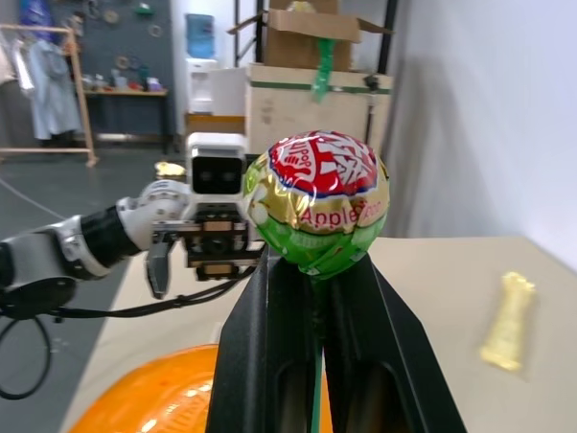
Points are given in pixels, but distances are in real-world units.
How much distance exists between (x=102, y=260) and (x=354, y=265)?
348 mm

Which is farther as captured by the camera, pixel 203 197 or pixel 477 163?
pixel 477 163

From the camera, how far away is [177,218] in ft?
1.196

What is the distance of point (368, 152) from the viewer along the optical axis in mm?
71

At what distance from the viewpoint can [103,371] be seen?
0.399 m

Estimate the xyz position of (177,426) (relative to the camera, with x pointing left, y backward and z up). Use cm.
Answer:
(5.3, -17.8, -10.0)

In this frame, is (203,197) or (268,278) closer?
(268,278)

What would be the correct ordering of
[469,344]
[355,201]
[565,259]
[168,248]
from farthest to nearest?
[565,259] → [469,344] → [168,248] → [355,201]

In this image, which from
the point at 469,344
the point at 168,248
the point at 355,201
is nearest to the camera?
the point at 355,201

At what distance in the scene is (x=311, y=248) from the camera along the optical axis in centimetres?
6.6

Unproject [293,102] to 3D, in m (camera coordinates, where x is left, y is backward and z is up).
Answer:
(-0.013, -0.945, 0.289)

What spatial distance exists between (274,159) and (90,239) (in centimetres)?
34.3

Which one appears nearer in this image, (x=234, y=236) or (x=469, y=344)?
(x=234, y=236)

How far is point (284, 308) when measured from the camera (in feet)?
0.208

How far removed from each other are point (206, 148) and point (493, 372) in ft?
1.305

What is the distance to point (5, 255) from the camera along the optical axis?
33.2 centimetres

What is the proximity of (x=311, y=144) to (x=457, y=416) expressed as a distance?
50mm

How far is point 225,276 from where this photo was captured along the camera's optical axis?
312 mm

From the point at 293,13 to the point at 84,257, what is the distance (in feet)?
2.519

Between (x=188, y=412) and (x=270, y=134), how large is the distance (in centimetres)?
84.1

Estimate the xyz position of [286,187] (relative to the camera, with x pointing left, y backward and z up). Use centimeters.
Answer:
(0.0, -6.6, 0.5)

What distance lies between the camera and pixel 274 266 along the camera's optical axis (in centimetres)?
7.1

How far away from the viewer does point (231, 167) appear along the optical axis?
29.6 centimetres
